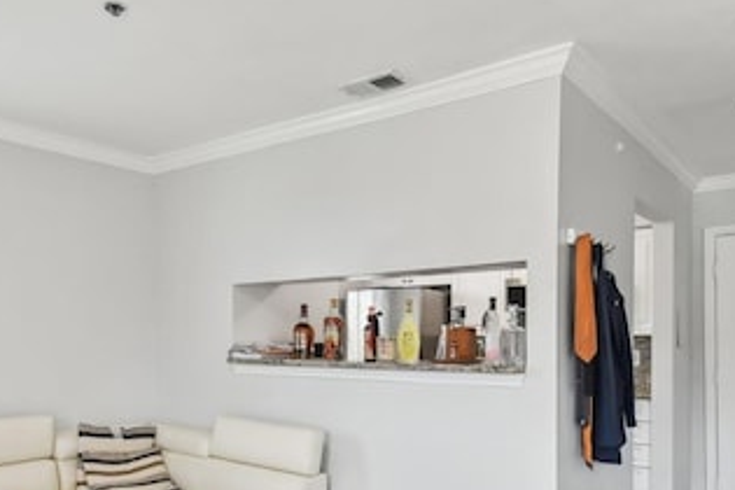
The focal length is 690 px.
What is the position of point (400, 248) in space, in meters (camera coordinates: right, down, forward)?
(0.14, 0.03, 3.45)

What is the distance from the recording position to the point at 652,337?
497cm

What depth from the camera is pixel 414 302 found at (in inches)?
140

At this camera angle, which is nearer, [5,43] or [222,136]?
[5,43]

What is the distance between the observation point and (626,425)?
3272 millimetres

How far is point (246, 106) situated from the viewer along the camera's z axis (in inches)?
143

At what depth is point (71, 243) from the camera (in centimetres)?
406

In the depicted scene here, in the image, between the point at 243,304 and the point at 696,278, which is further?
the point at 696,278

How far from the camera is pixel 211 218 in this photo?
427 centimetres

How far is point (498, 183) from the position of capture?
318 cm

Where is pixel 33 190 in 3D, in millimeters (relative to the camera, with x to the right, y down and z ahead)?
(-1949, -317, 3904)

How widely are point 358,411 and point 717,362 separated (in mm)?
3006

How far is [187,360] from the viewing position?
169 inches

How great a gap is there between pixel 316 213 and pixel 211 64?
3.31 ft

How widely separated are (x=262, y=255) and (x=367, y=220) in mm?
757

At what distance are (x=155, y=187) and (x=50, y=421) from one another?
1732 millimetres

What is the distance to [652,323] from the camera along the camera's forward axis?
16.3ft

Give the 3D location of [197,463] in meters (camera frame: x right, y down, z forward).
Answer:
(-0.95, 1.21, 3.65)

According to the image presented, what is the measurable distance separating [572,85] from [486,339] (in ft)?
3.79

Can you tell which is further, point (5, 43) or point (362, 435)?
point (362, 435)

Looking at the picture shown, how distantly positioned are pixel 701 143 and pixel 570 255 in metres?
1.84

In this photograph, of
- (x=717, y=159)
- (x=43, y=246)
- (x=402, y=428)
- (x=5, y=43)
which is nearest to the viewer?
(x=5, y=43)

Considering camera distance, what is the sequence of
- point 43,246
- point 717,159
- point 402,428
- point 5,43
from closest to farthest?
point 5,43 → point 402,428 → point 43,246 → point 717,159
